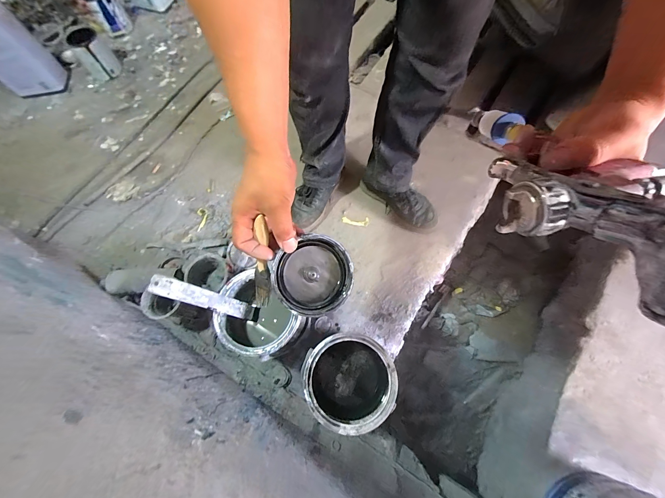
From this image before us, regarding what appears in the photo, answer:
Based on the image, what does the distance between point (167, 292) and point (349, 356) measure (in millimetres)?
376

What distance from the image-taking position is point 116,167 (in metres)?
0.927

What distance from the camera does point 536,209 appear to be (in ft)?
0.594

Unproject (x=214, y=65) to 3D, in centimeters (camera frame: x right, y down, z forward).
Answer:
(-44.7, -70.1, 108.9)

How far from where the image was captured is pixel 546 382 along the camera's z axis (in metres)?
0.734

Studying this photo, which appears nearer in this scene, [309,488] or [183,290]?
[309,488]

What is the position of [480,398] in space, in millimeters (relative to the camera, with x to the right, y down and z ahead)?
(450, 453, 866)

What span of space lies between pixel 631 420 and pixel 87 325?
1.129 metres

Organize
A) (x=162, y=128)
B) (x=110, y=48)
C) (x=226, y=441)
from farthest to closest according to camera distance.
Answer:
(x=110, y=48)
(x=162, y=128)
(x=226, y=441)

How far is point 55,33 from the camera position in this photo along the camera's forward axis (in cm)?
116.6

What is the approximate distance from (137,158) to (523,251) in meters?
1.350

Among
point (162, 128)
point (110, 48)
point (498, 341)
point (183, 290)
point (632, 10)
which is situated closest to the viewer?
point (632, 10)

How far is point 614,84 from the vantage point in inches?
9.71

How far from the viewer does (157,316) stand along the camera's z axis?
63.7 cm

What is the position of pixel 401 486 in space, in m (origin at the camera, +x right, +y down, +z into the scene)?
(0.150, 0.512, 0.616)

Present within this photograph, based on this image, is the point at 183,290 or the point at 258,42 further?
the point at 183,290

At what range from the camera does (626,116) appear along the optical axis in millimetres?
211

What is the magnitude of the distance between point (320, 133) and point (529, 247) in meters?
0.857

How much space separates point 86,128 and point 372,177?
1.057m

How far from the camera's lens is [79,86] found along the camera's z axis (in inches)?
42.81

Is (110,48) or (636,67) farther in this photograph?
(110,48)

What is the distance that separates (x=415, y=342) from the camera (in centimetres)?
92.2

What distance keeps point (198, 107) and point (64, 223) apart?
564 millimetres
